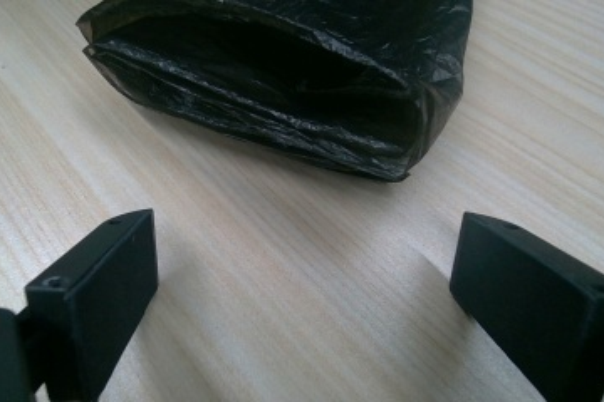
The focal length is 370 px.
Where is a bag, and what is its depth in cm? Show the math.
Location: (282, 76)
Edges: (119, 91), (462, 91)
Apparent size = 462 − 119 = 343 px
Real size ≈ 10.7 cm
Depth = focal length × real size / apparent size = 370 × 10.7 / 343 = 11.5 cm
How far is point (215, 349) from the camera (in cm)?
9.7
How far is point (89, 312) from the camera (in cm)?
6.1
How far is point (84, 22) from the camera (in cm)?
11.1
